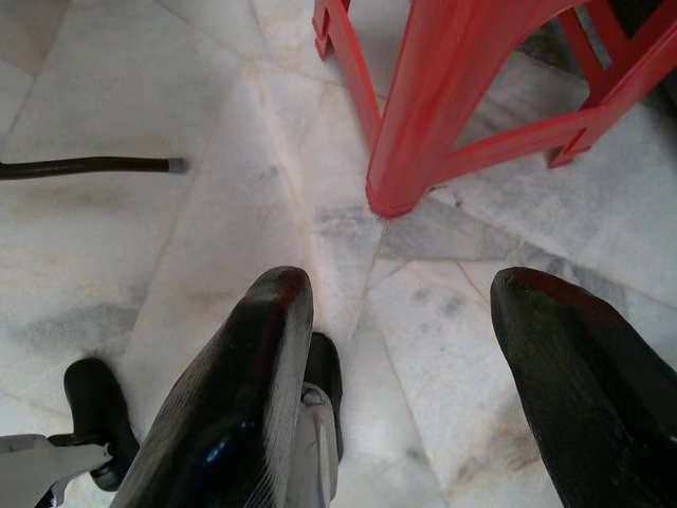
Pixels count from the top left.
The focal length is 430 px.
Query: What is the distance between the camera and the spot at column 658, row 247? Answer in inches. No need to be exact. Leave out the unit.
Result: 27
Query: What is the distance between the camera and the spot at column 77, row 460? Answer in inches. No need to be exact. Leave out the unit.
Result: 20
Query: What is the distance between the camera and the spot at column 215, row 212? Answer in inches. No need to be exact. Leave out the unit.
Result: 27
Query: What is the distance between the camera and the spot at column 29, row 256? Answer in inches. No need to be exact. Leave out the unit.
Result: 27
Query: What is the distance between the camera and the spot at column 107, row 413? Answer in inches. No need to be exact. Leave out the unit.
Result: 24
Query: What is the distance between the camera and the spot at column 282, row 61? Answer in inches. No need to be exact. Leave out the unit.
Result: 29
